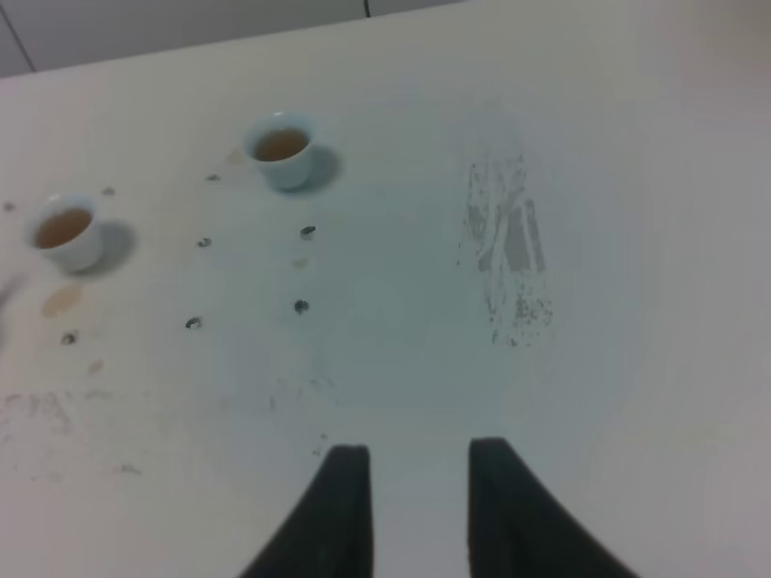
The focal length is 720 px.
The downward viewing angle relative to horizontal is 48°.
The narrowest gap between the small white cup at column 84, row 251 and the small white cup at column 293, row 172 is 4 inches.
